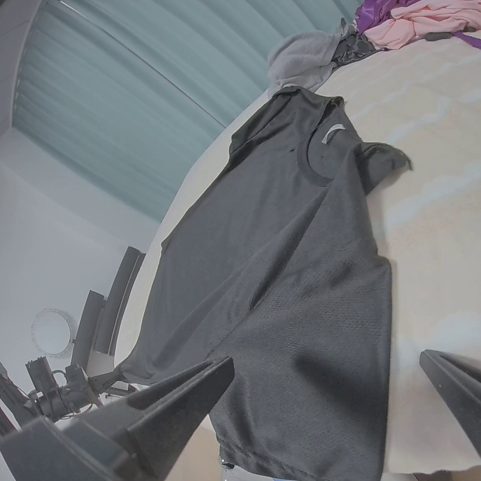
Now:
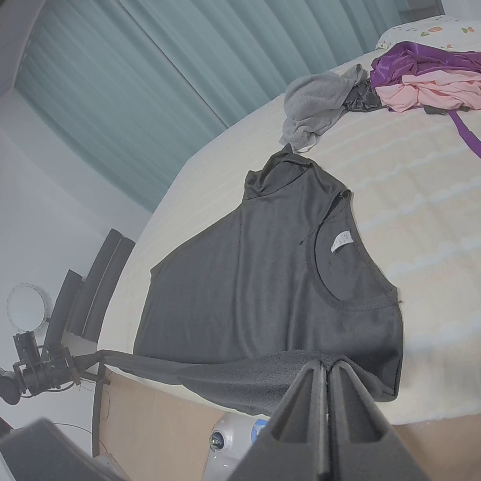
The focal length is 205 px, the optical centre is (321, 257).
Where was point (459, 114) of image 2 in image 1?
[466, 34]
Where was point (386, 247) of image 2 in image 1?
[412, 164]
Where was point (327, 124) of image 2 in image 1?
[318, 81]
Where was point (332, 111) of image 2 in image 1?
[321, 68]
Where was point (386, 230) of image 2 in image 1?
[407, 145]
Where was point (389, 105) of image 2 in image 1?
[384, 45]
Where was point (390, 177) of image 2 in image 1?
[398, 96]
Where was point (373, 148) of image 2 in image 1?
[373, 80]
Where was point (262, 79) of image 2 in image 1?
[254, 74]
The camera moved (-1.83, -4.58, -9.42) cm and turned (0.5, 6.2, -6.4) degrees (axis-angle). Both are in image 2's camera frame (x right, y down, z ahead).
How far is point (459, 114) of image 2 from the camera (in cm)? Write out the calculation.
Match in image 1: (466, 34)
Lens distortion: too large to triangulate
Depth ~ 28.5 cm
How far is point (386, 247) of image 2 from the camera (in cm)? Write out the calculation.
Match in image 1: (412, 164)
Lens distortion: too large to triangulate
Depth ~ 23.1 cm
